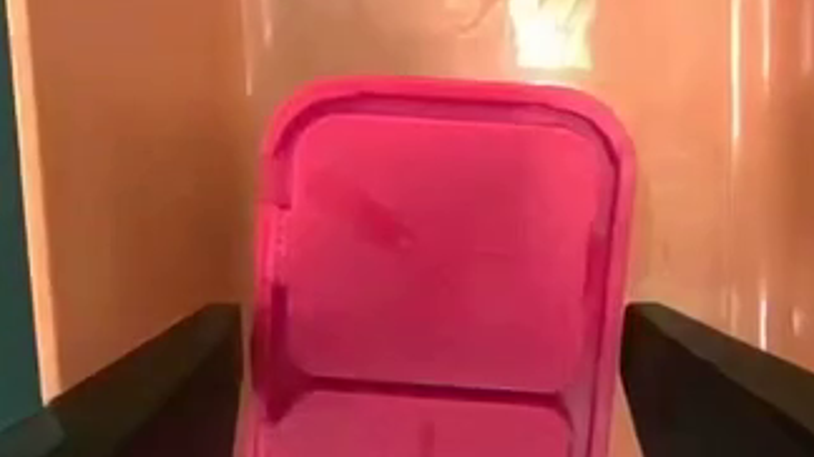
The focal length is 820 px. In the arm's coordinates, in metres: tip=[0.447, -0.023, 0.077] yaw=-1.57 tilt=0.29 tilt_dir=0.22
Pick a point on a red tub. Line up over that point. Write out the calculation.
Red tub: at (435, 325)
Spot straight below the gripper: (436, 335)
Error right in the picture: about 0.000 m
Error up in the picture: about 0.003 m
Picture right, in the arm's axes = (cos(yaw), sin(yaw)) = (cos(-1.57), sin(-1.57)) = (0.001, -1.000)
Picture up, in the arm's axes = (-sin(yaw), cos(yaw)) = (1.000, 0.001)
Move = error right * picture right + error up * picture up = 0.000 * (0.001, -1.000) + 0.003 * (1.000, 0.001) = (0.003, 0.000) m
Goal = tip + move = (0.447, -0.023) + (0.003, 0.000) = (0.450, -0.023) m
Distance to move = sqrt(0.003^2 + 0.000^2) = 0.003 m
Already lined up (within 0.02 m)? 0.003 < 0.02, so yes
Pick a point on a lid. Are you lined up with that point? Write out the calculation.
Lid: at (302, 360)
Spot straight below the gripper: (436, 335)
Error right in the picture: about -0.017 m
Error up in the picture: about -0.002 m
Picture right, in the arm's axes = (cos(yaw), sin(yaw)) = (cos(-1.57), sin(-1.57)) = (0.001, -1.000)
Picture up, in the arm's axes = (-sin(yaw), cos(yaw)) = (1.000, 0.001)
Move = error right * picture right + error up * picture up = -0.017 * (0.001, -1.000) + (-0.002) * (1.000, 0.001) = (-0.002, 0.017) m
Goal = tip + move = (0.447, -0.023) + (-0.002, 0.017) = (0.445, -0.006) m
Distance to move = sqrt((-0.002)^2 + 0.017^2) = 0.017 m
Lined up (within 0.02 m)? 0.017 < 0.02, so yes
